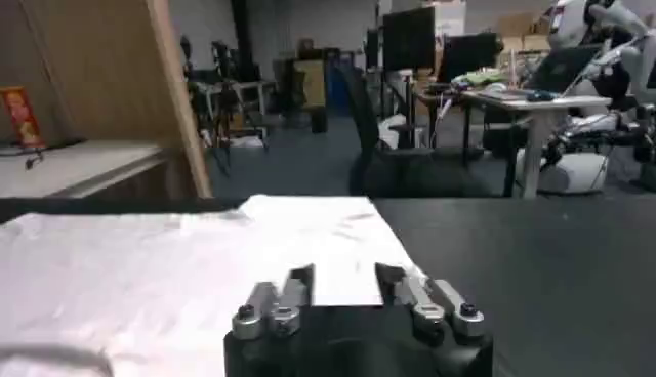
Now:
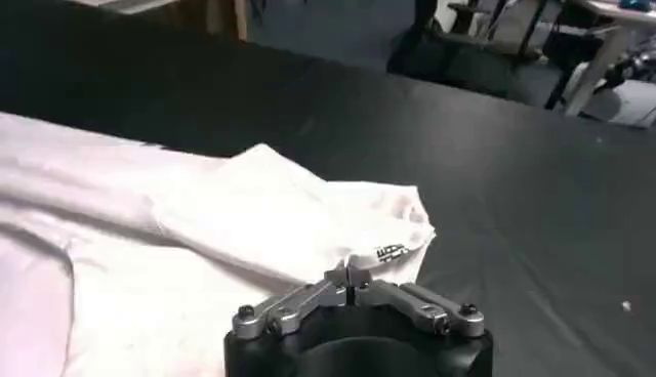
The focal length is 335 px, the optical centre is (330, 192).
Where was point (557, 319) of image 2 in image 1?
out of view
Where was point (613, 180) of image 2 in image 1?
[601, 254]
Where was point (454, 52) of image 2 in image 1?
[406, 164]
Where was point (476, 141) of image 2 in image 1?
[443, 246]
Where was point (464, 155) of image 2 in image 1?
[435, 264]
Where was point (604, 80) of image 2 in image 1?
[544, 159]
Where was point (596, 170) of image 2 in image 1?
[578, 247]
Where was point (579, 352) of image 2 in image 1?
out of view
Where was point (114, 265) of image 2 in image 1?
out of view
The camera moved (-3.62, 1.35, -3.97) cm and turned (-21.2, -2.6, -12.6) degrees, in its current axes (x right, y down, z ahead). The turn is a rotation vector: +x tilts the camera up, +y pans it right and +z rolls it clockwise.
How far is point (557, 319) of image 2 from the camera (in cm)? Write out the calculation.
Same point in image 1: out of view, so can't triangulate
Depth by eye ~ 24.0 cm
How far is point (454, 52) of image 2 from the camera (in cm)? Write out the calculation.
Same point in image 1: (406, 164)
Lens distortion: small
With the camera's turn undone = (406, 164) rotated by (21.2, 2.6, 12.6) degrees = (450, 51)
Parallax in x = 450 - 454 = -4 px, too small to triangulate
Depth by eye ~ 130.9 cm
